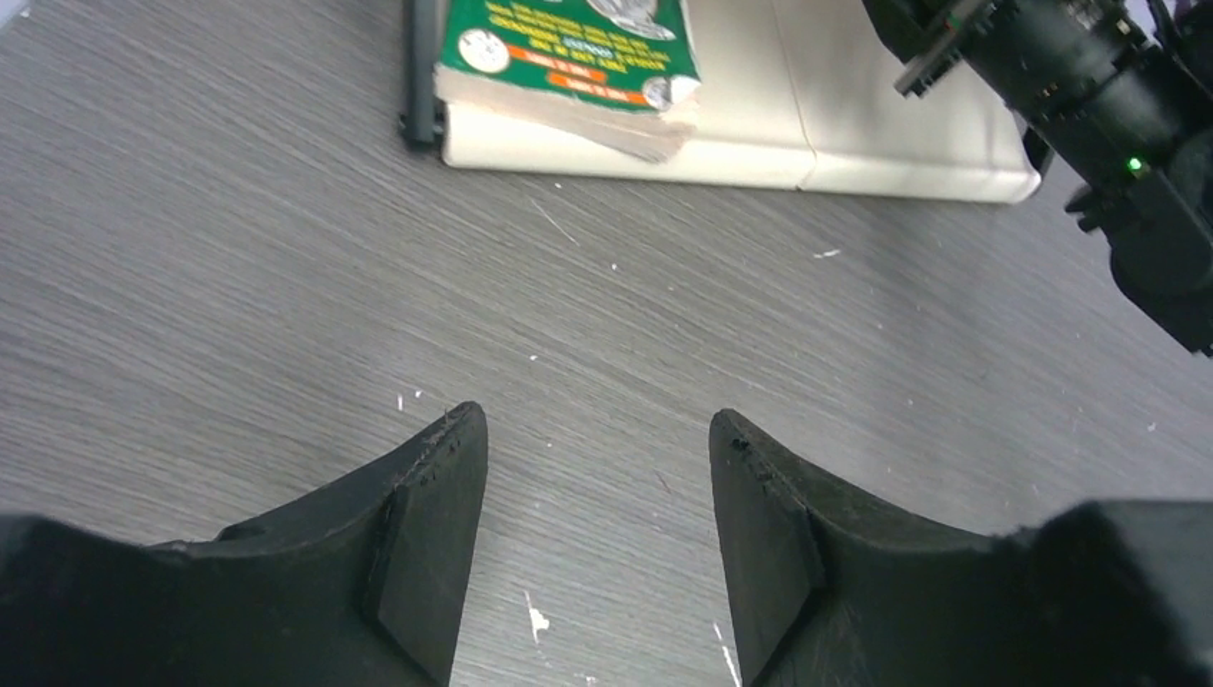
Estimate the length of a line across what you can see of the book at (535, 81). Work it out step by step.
Physical size ≈ 12.9 cm
Edges: (435, 81), (698, 81)
Size in the image = 698 - 435 = 263 px
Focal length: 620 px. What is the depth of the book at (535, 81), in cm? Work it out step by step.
Depth = focal length × physical size / size in the image = 620 × 12.9 / 263 = 30.4 cm
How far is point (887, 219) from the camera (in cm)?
44.4
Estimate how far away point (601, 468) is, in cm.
31.9
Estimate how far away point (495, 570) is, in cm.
28.9
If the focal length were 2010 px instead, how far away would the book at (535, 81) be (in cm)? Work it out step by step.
Depth = focal length × physical size / size in the image = 2010 × 12.9 / 263 = 98.6 cm
